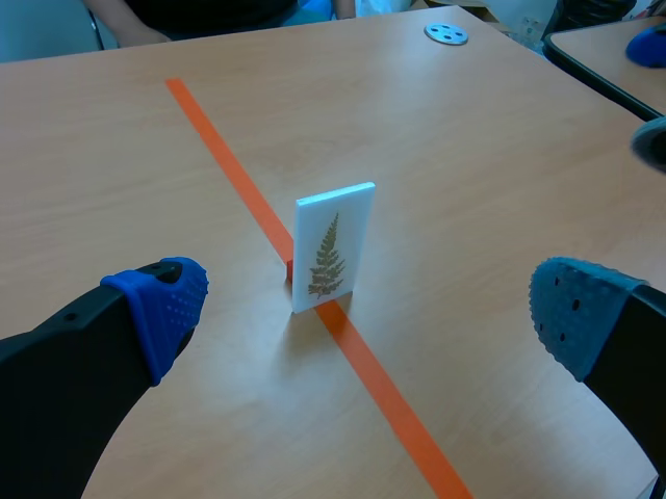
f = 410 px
Between point x=288, y=481 and point x=330, y=177, the one more in the foreground is point x=288, y=481.
Looking through the camera, point x=189, y=373 is about 28.0cm away.
The camera is separated from point x=398, y=119 by 49.1cm.
Measured from the camera, the closer of point x=276, y=426 and point x=326, y=331 is point x=276, y=426.
